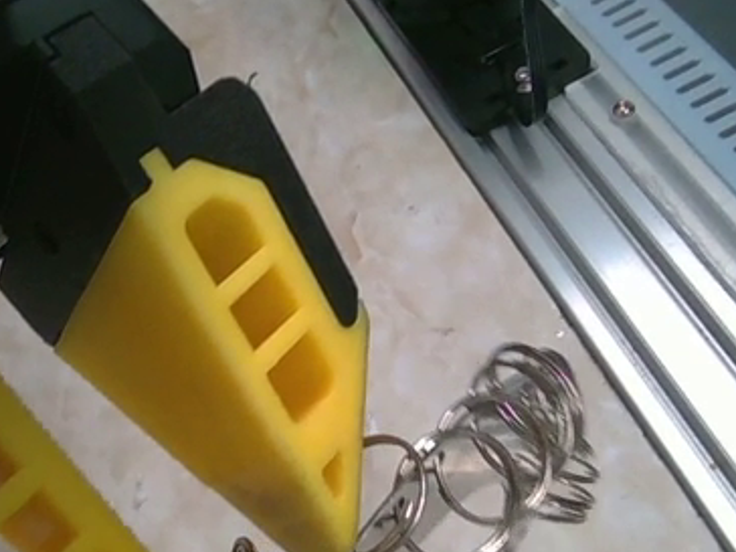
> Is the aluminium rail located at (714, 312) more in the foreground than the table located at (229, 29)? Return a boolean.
true
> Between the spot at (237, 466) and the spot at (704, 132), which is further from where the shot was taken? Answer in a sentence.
The farther one is the spot at (704, 132).
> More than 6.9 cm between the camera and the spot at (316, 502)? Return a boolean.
true
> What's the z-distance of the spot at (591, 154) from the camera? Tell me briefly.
Roughly 40.9 cm.
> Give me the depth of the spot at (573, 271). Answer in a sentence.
The camera is 38.0 cm from the spot at (573, 271).
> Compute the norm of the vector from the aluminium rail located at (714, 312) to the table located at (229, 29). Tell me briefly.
Close to 33.4 cm.
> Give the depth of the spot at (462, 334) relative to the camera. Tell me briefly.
37.5 cm or so.
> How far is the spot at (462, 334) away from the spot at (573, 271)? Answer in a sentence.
My estimate is 5.8 cm.
